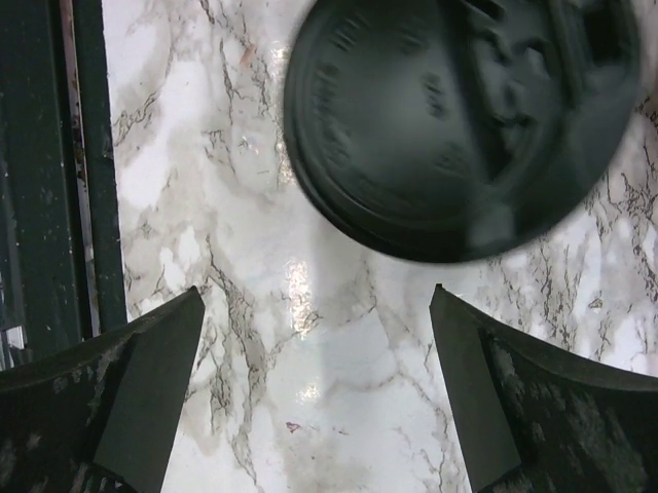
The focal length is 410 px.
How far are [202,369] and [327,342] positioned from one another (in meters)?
0.084

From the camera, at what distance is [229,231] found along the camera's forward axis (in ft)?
0.790

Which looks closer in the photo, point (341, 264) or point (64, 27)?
point (341, 264)

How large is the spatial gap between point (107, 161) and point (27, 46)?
87mm

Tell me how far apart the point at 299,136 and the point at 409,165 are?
0.097ft

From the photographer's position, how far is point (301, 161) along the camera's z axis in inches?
4.21

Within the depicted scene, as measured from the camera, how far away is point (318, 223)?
0.230 meters

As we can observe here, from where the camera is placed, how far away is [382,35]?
0.099 meters

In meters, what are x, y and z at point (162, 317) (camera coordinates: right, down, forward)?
(-0.049, 0.020, 0.116)

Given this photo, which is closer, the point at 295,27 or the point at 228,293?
the point at 295,27

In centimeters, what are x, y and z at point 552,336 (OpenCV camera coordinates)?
(11.8, 4.7, 21.3)

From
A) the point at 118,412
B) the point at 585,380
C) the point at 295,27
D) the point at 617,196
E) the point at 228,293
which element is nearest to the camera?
the point at 585,380

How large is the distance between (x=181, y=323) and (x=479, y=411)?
9.2cm

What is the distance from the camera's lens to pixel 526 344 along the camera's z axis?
0.302 feet

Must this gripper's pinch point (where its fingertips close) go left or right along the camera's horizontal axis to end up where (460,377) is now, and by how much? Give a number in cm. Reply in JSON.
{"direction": "right", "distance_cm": 4.3}

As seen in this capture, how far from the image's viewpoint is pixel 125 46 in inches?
9.49

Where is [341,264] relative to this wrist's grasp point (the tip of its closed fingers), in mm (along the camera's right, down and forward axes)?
(12, -11, 81)

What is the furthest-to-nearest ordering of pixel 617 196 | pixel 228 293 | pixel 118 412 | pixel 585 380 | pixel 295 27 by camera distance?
pixel 228 293
pixel 295 27
pixel 617 196
pixel 118 412
pixel 585 380

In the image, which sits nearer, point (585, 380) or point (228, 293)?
point (585, 380)

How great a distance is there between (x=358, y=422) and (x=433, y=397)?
47 mm

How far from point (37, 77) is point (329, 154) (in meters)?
0.255

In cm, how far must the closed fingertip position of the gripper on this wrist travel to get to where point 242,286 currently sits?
10.5

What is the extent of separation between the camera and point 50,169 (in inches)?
10.27

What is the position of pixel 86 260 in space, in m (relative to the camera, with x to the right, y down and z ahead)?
(-0.164, 0.008, 0.267)

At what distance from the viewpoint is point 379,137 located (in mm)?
101

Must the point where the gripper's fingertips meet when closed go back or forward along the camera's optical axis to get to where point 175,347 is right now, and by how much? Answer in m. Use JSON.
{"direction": "back", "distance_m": 0.025}

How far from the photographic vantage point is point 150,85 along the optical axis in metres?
0.241
